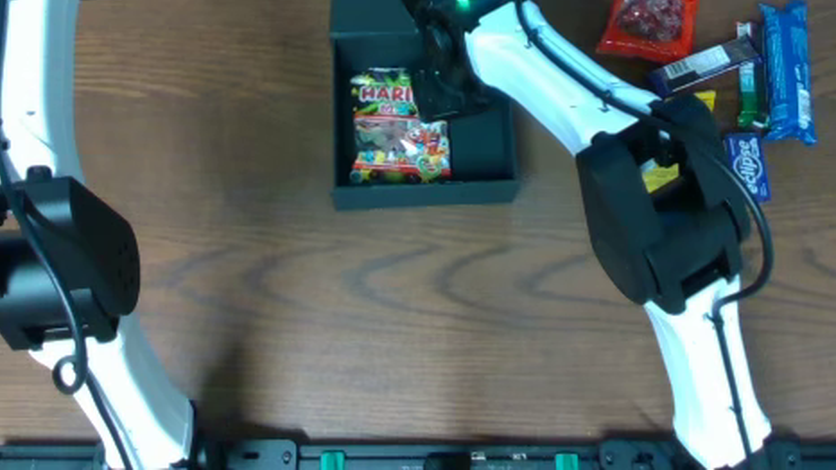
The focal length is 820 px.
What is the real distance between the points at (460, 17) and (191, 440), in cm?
41.6
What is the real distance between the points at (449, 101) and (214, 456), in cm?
40.2
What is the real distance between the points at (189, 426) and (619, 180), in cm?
42.2
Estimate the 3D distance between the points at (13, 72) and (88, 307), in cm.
14.7
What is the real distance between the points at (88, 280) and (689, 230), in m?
0.382
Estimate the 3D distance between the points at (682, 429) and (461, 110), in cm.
36.7
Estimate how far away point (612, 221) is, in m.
0.536
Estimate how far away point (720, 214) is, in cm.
55.4
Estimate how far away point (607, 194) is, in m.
0.520
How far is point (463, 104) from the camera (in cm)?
84.7
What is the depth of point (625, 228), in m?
0.529
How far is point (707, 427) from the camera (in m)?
0.643
